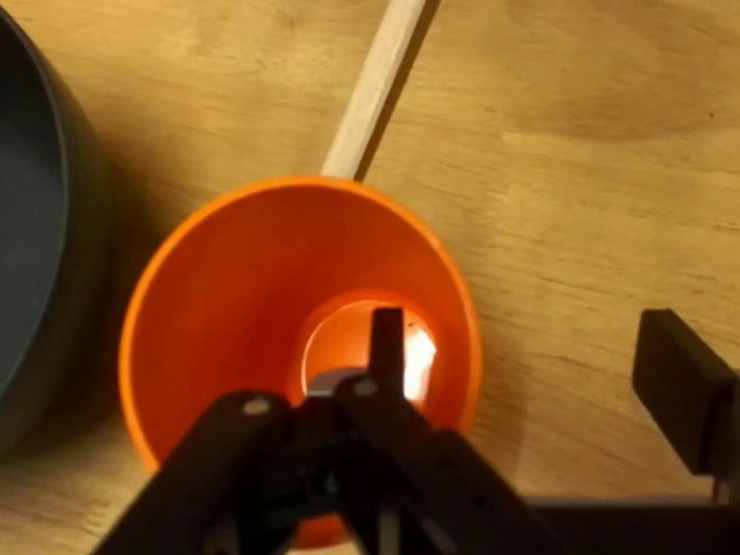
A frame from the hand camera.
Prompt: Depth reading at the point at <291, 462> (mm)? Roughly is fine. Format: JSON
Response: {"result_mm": 113}

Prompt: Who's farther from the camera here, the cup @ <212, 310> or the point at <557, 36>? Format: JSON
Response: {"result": "point at <557, 36>"}

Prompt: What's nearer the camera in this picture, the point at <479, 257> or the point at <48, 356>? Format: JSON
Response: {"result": "point at <48, 356>"}

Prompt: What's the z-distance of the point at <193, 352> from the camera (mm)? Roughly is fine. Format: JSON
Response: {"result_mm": 172}

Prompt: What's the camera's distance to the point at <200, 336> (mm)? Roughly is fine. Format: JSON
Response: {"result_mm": 174}

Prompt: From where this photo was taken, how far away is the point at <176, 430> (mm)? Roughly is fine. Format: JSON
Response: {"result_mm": 159}

